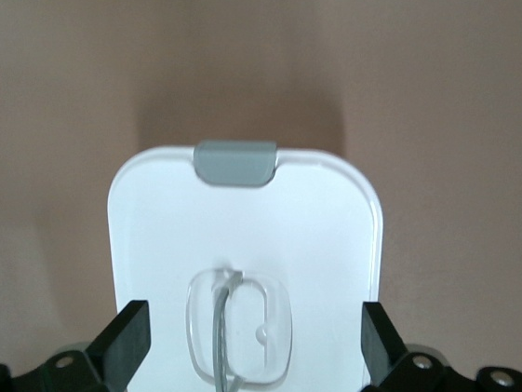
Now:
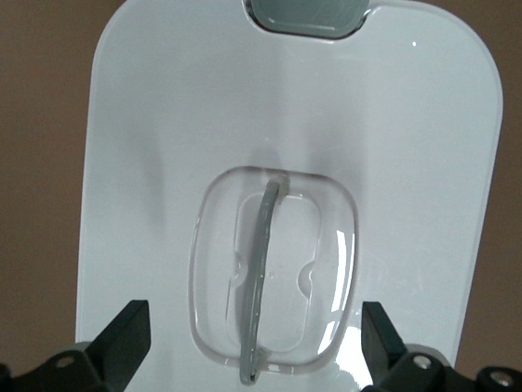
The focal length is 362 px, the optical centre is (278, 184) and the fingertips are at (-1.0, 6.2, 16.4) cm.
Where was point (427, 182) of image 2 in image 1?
[331, 272]
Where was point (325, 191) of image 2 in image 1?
[266, 280]
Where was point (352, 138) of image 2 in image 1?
[278, 247]
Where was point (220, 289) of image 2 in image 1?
[208, 339]
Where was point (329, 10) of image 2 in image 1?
[249, 171]
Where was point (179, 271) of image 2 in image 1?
[180, 330]
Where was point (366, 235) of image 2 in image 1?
[294, 306]
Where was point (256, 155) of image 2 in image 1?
[216, 261]
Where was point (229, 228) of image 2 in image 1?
[207, 305]
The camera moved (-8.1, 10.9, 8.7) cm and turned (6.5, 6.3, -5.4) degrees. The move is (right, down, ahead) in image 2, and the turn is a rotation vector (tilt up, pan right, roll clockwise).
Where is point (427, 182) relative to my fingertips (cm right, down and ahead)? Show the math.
Match in image 1: (331, 272)
Lens distortion: small
Without the rotation = (331, 272) rotated by (-6.5, -6.3, 5.4) degrees = (281, 319)
Disparity in x = 281 - 427 = -146 px
Pixels from centre = 281 - 278 = 3 px
Depth = (focal length * move right - pixels from centre * move ahead) / disparity = (362 * (-8.1) - 3 * 8.7) / (-146) = (-2932.2 - 26.1) / (-146) = -2958.3 / (-146) = 20.3 cm
Right of the camera = (x - centre x) * depth / focal length = (427 - 278) * 20.3 / 362 = 8.4 cm
Down from the camera = (y - centre y) * depth / focal length = (182 - 184) * 20.3 / 362 = -0.1 cm
Offset = (right, down, depth) - fingertips = (8.4, -0.1, 20.3) - (-1.0, 6.2, 16.4) = (9.4, -6.3, 3.9) cm
Between the fingers? no
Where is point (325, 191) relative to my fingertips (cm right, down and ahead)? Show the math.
Match in image 1: (266, 280)
Lens distortion: small
Without the rotation = (266, 280) rotated by (-6.5, -6.3, 5.4) degrees = (213, 323)
Disparity in y = 323 - 191 = 132 px
Pixels from centre = 323 - 184 = 139 px
Depth = (focal length * move down - pixels from centre * move ahead) / disparity = (362 * 10.9 - 139 * 8.7) / 132 = (3945.8 - 1209.3) / 132 = 2736.5 / 132 = 20.7 cm
Right of the camera = (x - centre x) * depth / focal length = (325 - 278) * 20.7 / 362 = 2.7 cm
Down from the camera = (y - centre y) * depth / focal length = (191 - 184) * 20.7 / 362 = 0.4 cm
Offset = (right, down, depth) - fingertips = (2.7, 0.4, 20.7) - (-1.0, 6.2, 16.4) = (3.7, -5.8, 4.3) cm
Between the fingers? no
